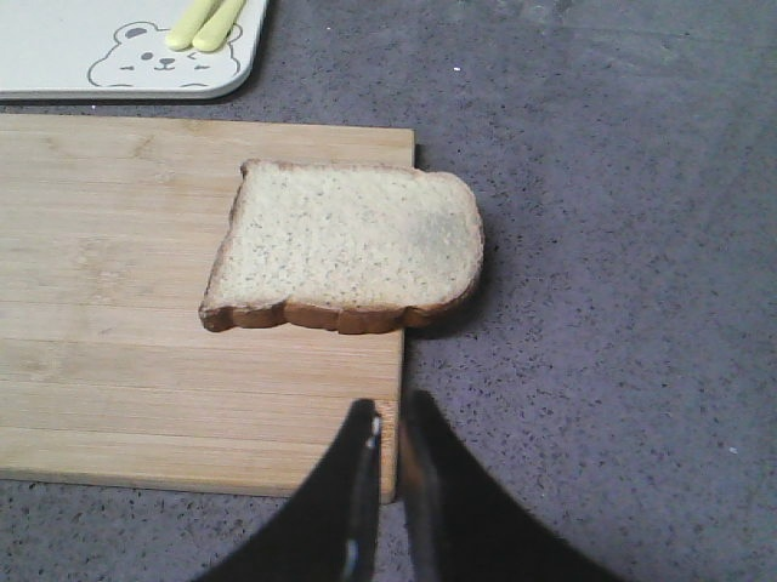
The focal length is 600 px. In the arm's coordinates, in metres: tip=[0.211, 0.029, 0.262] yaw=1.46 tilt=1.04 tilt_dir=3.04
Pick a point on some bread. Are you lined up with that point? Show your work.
Bread: at (349, 249)
Going straight down, the gripper lands at: (400, 440)
Error right in the image ≈ -0.026 m
Error up in the image ≈ 0.159 m
Image right, in the arm's axes = (cos(yaw), sin(yaw)) = (cos(1.46), sin(1.46)) = (0.111, 0.994)
Image up, in the arm's axes = (-sin(yaw), cos(yaw)) = (-0.994, 0.111)
Move = error right × image right + error up × image up = -0.026 × (0.111, 0.994) + 0.159 × (-0.994, 0.111) = (-0.161, -0.008) m
Target = tip + move = (0.211, 0.029) + (-0.161, -0.008) = (0.050, 0.021) m
Distance to move = √((-0.161)² + (-0.008)²) = 0.161 m
Lined up (within 0.02 m)? 0.161 ≥ 0.02, so no
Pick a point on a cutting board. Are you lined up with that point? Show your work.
Cutting board: at (123, 394)
Going straight down, the gripper lands at: (400, 440)
Error right in the image ≈ -0.130 m
Error up in the image ≈ 0.086 m
Image right, in the arm's axes = (cos(yaw), sin(yaw)) = (cos(1.46), sin(1.46)) = (0.111, 0.994)
Image up, in the arm's axes = (-sin(yaw), cos(yaw)) = (-0.994, 0.111)
Move = error right × image right + error up × image up = -0.130 × (0.111, 0.994) + 0.086 × (-0.994, 0.111) = (-0.100, -0.120) m
Target = tip + move = (0.211, 0.029) + (-0.100, -0.120) = (0.111, -0.091) m
Distance to move = √((-0.100)² + (-0.120)²) = 0.156 m
Lined up (within 0.02 m)? 0.156 ≥ 0.02, so no
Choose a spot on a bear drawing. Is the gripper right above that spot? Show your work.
Bear drawing: at (139, 61)
Going straight down, the gripper lands at: (400, 440)
Error right in the image ≈ -0.196 m
Error up in the image ≈ 0.378 m
Image right, in the arm's axes = (cos(yaw), sin(yaw)) = (cos(1.46), sin(1.46)) = (0.111, 0.994)
Image up, in the arm's axes = (-sin(yaw), cos(yaw)) = (-0.994, 0.111)
Move = error right × image right + error up × image up = -0.196 × (0.111, 0.994) + 0.378 × (-0.994, 0.111) = (-0.397, -0.153) m
Target = tip + move = (0.211, 0.029) + (-0.397, -0.153) = (-0.186, -0.124) m
Distance to move = √((-0.397)² + (-0.153)²) = 0.425 m
Lined up (within 0.02 m)? 0.425 ≥ 0.02, so no
